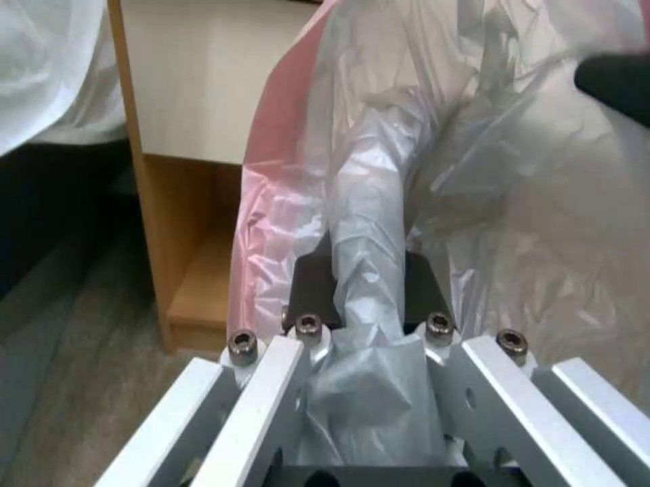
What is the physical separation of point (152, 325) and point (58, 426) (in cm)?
16.8

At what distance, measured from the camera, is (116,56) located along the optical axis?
368mm

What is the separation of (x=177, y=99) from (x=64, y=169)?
0.16 m

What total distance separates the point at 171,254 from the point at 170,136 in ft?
0.58

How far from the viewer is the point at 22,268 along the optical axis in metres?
0.36

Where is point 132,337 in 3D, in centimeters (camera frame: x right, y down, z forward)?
(-33.4, 12.2, 56.1)

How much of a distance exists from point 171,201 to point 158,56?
7.35 inches

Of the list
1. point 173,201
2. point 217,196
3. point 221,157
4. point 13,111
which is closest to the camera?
point 13,111

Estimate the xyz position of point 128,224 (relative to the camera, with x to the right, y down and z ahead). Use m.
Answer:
(-0.446, -0.030, 0.738)

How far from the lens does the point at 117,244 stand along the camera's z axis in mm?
691

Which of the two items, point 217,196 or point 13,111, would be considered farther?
point 217,196

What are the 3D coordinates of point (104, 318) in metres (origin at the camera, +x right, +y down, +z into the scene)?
(-0.389, 0.101, 0.571)

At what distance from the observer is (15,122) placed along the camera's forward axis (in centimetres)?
24.8

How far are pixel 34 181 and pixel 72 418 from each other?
26.2cm

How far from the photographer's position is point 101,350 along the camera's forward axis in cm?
53.4

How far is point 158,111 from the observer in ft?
1.29

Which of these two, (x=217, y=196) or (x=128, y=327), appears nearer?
(x=128, y=327)

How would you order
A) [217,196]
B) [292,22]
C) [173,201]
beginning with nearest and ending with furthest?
[292,22] → [173,201] → [217,196]

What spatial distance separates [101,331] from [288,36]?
48.6cm

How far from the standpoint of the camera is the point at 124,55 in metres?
0.37

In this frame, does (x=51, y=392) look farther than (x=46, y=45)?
Yes

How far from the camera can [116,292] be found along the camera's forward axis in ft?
2.00

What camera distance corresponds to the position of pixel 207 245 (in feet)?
2.16
